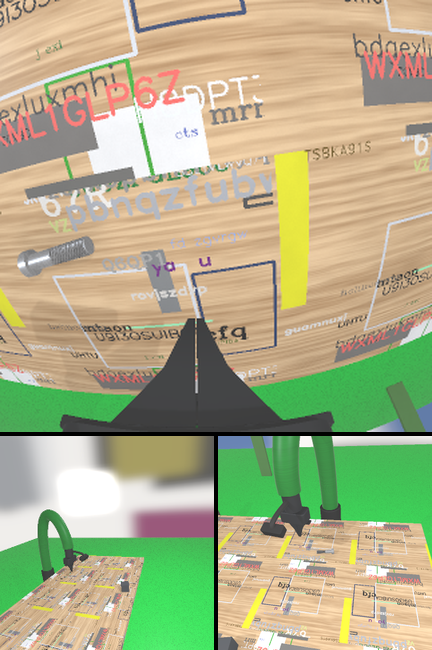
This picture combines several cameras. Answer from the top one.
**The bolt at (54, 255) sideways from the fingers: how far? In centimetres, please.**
left by 9

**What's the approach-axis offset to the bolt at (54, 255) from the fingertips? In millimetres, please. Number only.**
35

